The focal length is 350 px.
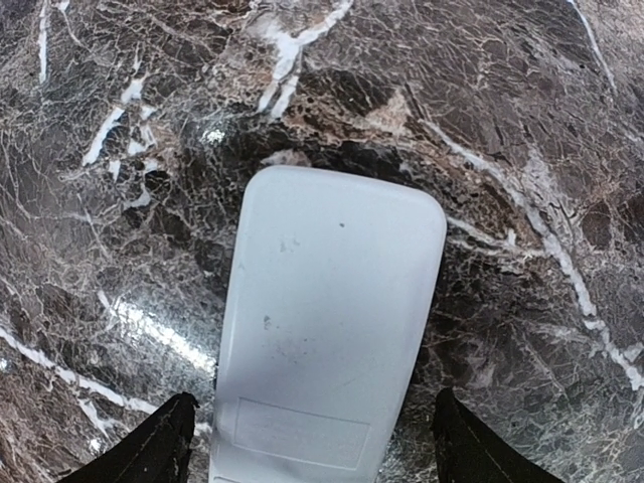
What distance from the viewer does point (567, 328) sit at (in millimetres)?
97

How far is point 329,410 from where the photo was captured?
0.087 metres

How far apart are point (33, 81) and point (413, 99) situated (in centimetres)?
16.3

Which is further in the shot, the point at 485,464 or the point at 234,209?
the point at 234,209

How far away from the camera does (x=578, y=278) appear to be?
0.096 m

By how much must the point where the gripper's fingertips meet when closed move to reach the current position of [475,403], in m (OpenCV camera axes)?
(0.056, 0.004, 0.008)

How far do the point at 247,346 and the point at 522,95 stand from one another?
11.8cm

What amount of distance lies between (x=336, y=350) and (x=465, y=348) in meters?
0.046

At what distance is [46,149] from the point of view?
11.1cm

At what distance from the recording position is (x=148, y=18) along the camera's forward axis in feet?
0.342

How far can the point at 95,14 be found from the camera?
0.349 ft

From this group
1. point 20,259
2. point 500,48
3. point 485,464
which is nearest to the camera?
point 485,464

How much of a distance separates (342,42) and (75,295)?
0.440ft

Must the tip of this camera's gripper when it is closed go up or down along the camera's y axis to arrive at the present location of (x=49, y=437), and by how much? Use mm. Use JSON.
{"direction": "down", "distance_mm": 47}

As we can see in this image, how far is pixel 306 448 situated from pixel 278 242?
61 mm

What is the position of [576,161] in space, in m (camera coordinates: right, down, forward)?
(0.092, -0.028, 0.094)

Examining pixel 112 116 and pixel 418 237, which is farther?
pixel 112 116

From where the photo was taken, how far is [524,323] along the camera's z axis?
0.099 metres

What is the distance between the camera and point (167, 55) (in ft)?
0.342

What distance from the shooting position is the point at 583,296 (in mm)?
96

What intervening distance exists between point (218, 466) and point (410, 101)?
0.429ft

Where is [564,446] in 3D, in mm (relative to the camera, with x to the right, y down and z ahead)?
(104, 84, 99)

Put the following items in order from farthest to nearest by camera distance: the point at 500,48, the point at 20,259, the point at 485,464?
the point at 20,259 → the point at 500,48 → the point at 485,464

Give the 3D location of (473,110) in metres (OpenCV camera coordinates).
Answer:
(0.052, -0.042, 0.097)

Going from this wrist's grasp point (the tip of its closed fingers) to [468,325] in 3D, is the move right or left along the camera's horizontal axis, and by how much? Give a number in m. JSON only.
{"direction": "right", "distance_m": 0.049}

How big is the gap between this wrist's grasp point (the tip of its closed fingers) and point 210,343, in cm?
4.1

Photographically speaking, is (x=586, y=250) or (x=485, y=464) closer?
(x=485, y=464)
